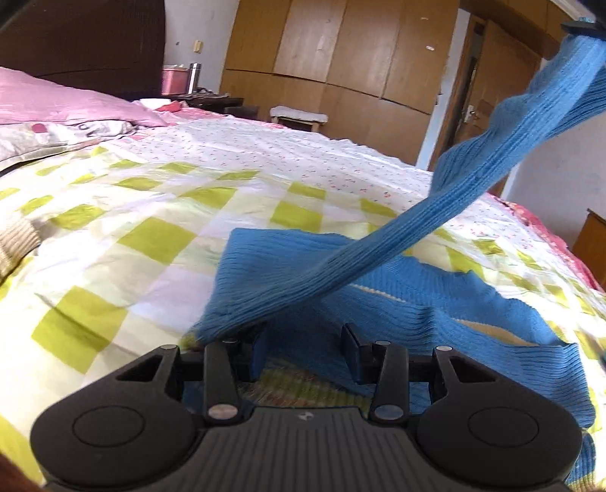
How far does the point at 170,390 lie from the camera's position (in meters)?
0.071

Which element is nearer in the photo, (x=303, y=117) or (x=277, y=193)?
(x=277, y=193)

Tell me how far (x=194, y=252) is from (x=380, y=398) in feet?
0.661

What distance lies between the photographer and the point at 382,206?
0.440 metres

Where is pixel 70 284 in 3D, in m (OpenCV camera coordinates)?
(-0.170, 0.016, 0.152)

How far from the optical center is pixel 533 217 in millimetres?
947

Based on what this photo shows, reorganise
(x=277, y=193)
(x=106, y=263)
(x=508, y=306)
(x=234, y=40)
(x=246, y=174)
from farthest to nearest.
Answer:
(x=234, y=40) → (x=246, y=174) → (x=277, y=193) → (x=508, y=306) → (x=106, y=263)

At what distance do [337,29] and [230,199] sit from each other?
2.092 metres

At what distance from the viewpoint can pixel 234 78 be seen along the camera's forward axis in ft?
6.159

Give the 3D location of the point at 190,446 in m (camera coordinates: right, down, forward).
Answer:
(-0.024, 0.039, 0.047)

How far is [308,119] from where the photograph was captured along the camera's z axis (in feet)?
5.597

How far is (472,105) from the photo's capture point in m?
1.947

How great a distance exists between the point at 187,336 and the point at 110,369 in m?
0.053

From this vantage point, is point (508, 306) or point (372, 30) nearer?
point (508, 306)

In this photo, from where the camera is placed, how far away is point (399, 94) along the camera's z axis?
1761 millimetres

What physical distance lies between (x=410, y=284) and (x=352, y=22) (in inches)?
87.17

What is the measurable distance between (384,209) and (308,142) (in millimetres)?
514

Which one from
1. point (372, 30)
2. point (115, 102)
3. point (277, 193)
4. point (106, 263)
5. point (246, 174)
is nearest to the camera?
point (106, 263)

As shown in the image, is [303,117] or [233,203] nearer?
[233,203]

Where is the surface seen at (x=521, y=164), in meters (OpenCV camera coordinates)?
(2.311, -1.059, 2.224)

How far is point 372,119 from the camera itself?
1.904 meters

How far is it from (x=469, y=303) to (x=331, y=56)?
2134mm

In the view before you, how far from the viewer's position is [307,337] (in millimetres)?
165
